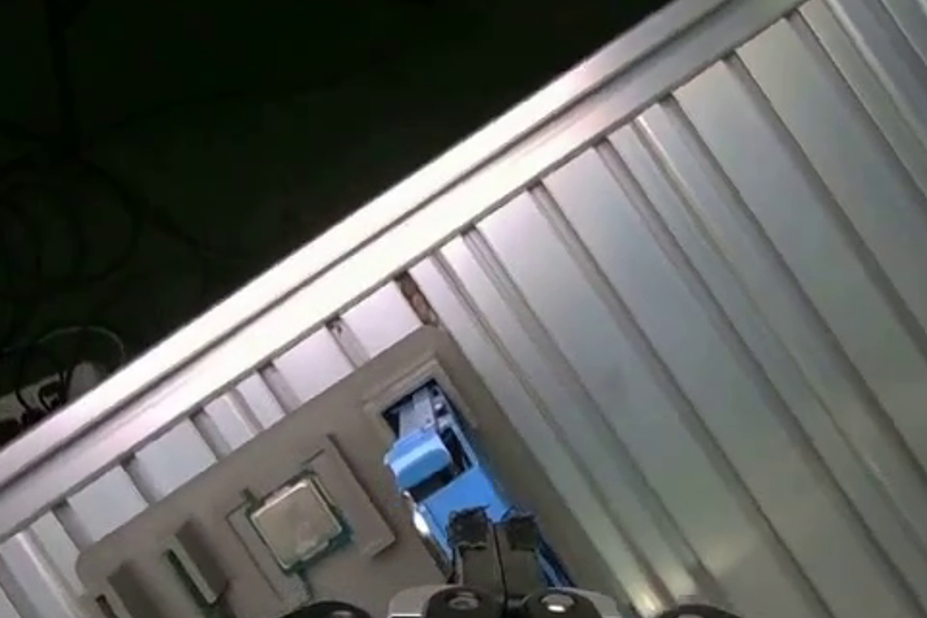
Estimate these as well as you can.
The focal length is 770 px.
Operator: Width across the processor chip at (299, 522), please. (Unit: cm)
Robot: 3.3 centimetres
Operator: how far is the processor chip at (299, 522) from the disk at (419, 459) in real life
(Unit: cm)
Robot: 16.0 centimetres
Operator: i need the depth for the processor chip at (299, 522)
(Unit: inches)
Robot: 13.6 inches
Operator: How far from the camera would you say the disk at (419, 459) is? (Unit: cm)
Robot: 21.0 centimetres
